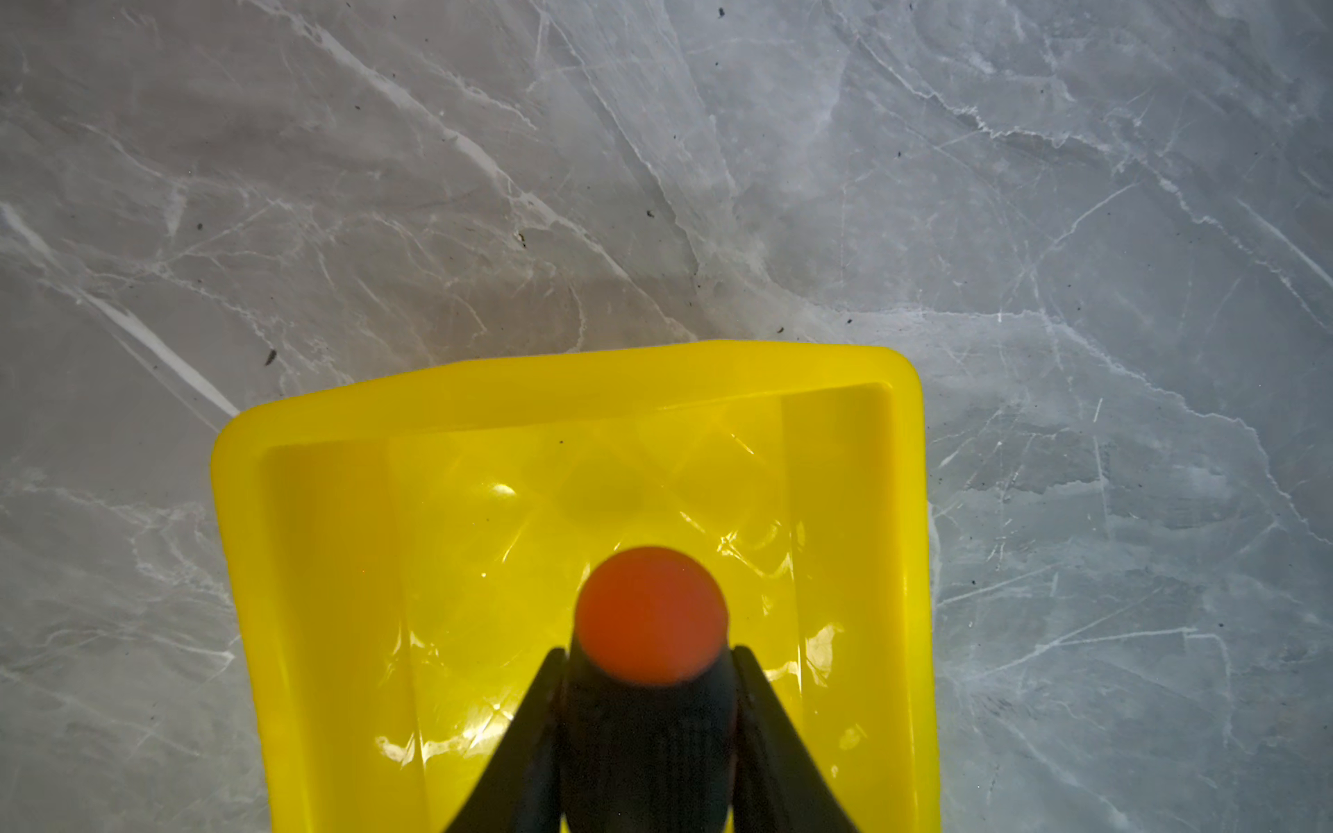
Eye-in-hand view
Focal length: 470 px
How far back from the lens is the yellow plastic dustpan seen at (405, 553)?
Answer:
Judging by eye, the yellow plastic dustpan seen at (405, 553) is 18.0 centimeters from the camera.
